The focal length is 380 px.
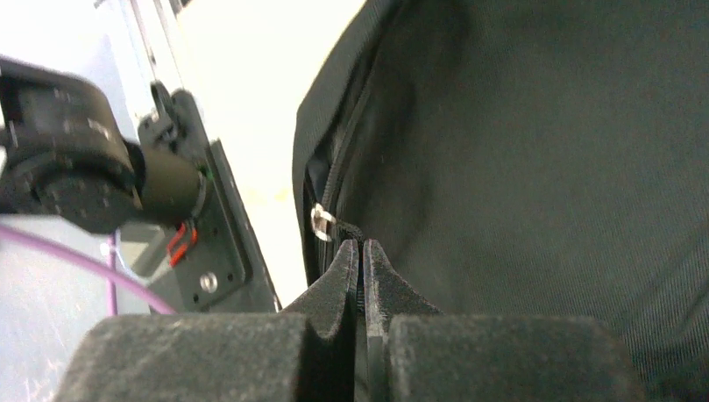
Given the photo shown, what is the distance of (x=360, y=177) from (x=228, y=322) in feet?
0.689

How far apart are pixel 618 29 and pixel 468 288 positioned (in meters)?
0.160

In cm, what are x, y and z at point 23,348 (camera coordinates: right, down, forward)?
(-36.8, 16.4, 42.7)

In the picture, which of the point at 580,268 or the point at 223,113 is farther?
the point at 223,113

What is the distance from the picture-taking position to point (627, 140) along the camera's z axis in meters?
0.189

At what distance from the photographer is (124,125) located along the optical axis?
407mm

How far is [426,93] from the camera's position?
0.793 ft

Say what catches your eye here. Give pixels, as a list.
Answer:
- silver slider (322, 222)

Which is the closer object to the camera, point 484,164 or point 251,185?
point 484,164

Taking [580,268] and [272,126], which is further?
[272,126]

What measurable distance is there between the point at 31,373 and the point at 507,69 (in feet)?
1.785

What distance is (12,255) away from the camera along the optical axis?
0.469 meters

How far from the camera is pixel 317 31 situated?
1.025 ft

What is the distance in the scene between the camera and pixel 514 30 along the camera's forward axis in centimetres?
22.0

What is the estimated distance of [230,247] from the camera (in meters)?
0.306

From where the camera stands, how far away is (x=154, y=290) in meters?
0.343

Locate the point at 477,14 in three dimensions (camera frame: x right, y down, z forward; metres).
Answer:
(0.075, -0.113, 0.229)

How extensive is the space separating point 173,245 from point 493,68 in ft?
0.946
